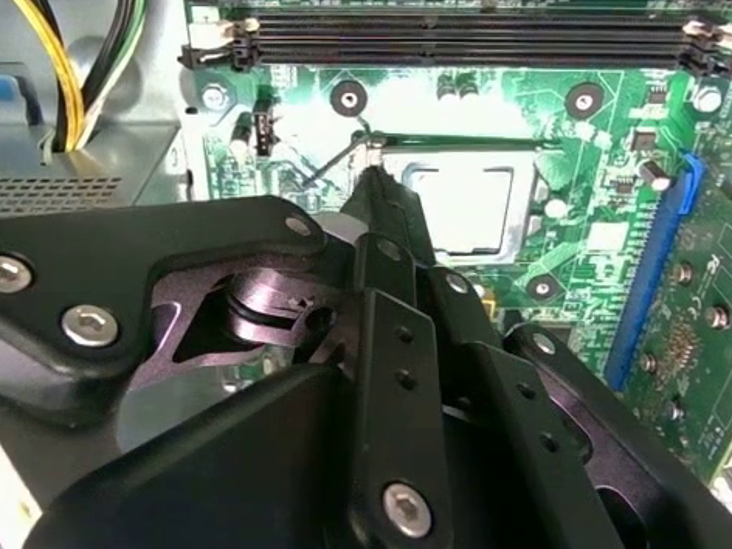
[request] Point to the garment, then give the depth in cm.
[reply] garment not found
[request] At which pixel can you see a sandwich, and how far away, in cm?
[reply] not in the image
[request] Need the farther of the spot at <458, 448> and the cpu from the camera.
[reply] the cpu
